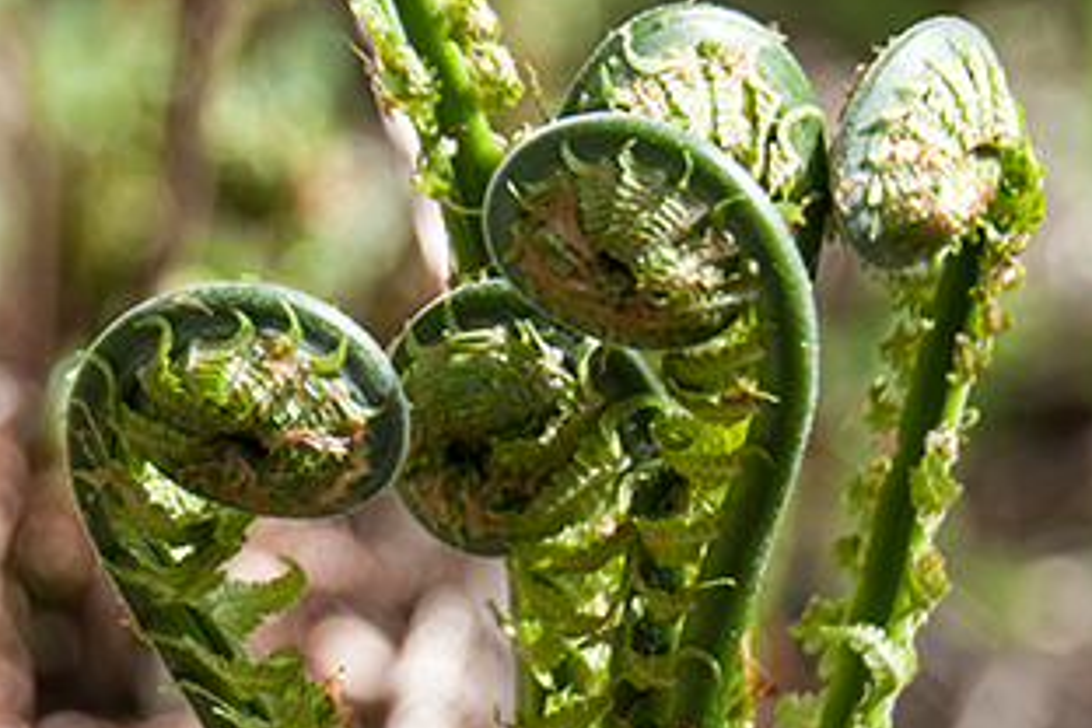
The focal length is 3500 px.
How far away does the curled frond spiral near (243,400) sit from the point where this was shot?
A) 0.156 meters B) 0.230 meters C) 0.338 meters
C
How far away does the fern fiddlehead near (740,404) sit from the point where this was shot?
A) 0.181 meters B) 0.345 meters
B
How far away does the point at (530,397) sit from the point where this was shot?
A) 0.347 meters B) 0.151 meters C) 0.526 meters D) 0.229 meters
A
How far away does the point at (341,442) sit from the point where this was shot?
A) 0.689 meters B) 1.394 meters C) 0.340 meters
C
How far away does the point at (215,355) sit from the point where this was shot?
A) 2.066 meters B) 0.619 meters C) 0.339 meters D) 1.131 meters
C
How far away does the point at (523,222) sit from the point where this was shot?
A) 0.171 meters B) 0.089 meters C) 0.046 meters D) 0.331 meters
D
